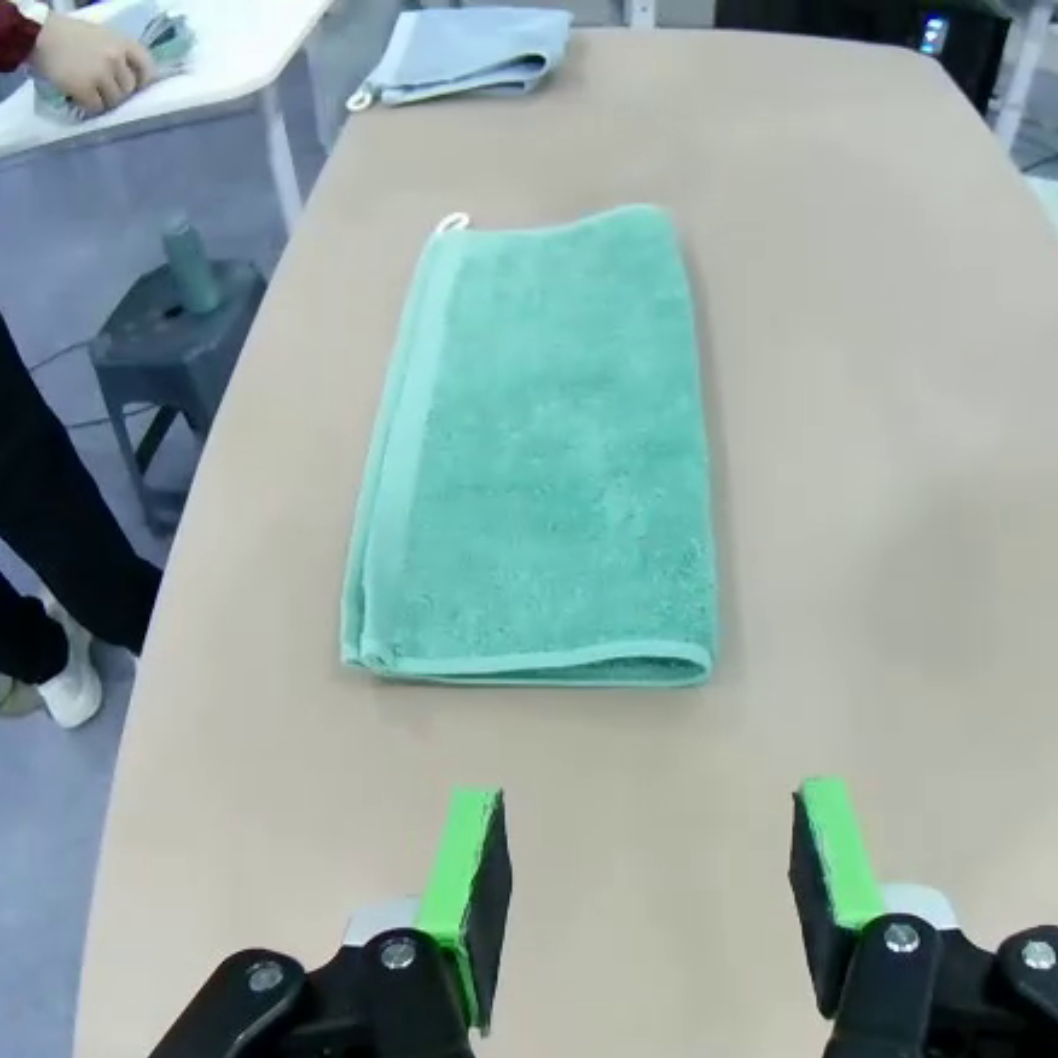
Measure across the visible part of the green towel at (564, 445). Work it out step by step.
True span ≈ 17.9 cm
Endpoints: (373, 445), (706, 445)
Apparent span = 706 - 373 = 333 px
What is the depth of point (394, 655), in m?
0.372
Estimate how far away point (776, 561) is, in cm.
42.3
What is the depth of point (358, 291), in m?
0.534
